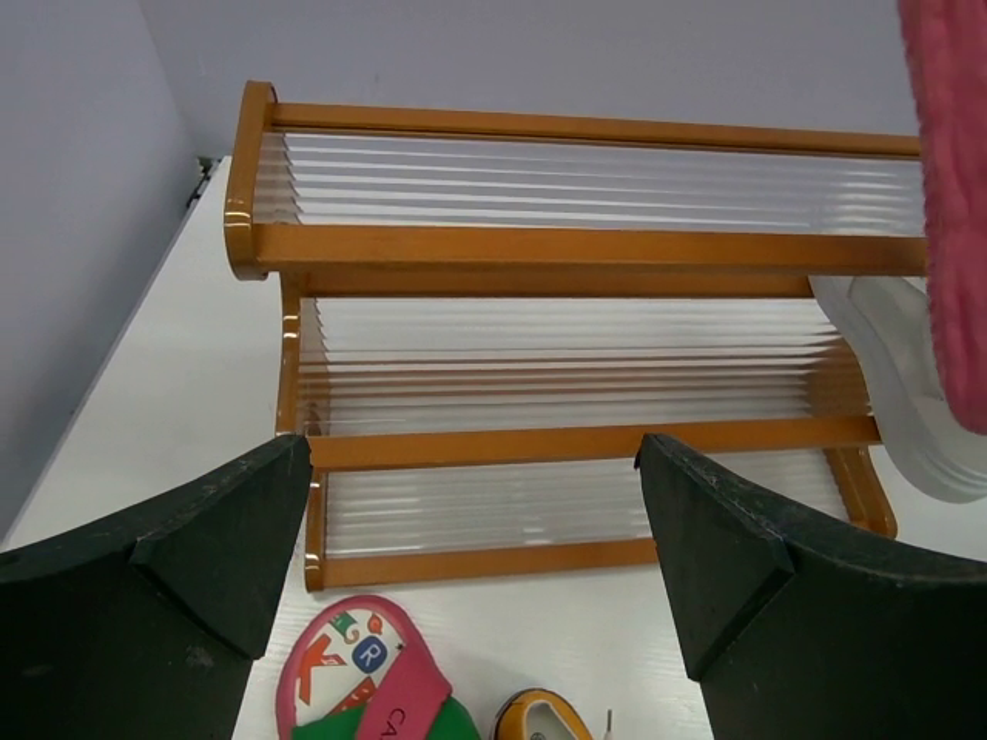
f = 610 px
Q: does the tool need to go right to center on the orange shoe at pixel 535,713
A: Yes
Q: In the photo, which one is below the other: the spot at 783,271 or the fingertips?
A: The fingertips
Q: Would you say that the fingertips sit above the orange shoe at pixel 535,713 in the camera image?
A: Yes
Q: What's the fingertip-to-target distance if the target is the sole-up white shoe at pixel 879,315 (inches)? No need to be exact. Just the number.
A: 14
